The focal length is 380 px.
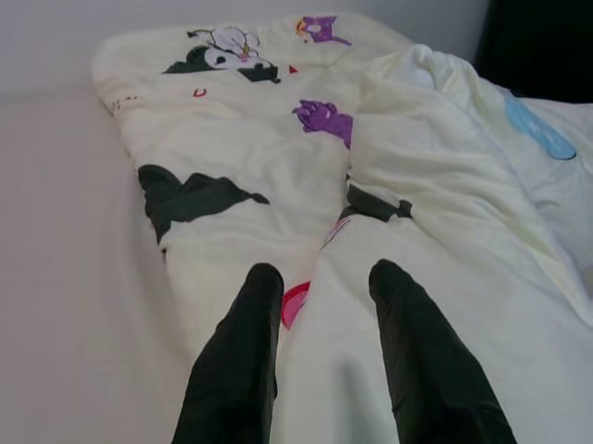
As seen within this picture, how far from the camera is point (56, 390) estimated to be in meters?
0.263

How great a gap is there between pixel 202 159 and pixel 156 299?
0.154 meters

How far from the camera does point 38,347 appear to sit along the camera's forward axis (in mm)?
288

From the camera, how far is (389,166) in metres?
0.297

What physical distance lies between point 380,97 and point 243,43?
0.477 meters

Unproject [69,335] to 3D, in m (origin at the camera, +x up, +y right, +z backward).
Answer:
(-0.091, -0.182, -0.296)

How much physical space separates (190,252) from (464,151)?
8.69 inches

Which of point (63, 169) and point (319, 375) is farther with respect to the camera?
point (63, 169)

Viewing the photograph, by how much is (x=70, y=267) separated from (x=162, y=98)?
280mm

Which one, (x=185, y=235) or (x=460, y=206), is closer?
(x=460, y=206)

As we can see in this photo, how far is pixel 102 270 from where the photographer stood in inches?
13.64

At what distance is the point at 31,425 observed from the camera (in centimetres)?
24.6

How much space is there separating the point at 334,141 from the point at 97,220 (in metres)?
0.279

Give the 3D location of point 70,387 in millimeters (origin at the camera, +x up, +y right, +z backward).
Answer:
(-118, -161, -265)

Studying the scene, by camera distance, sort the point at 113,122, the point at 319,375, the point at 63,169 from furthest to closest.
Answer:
the point at 113,122 > the point at 63,169 > the point at 319,375

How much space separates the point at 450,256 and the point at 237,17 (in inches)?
28.60

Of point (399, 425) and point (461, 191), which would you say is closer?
point (399, 425)

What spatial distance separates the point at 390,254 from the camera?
0.807ft

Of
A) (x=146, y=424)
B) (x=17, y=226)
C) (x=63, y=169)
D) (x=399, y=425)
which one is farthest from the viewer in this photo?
(x=63, y=169)

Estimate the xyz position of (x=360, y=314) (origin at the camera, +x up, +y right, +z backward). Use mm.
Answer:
(-55, 36, -221)

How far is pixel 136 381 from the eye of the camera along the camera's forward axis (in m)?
0.266

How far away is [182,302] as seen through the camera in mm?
272

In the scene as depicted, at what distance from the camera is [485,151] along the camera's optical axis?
263 mm
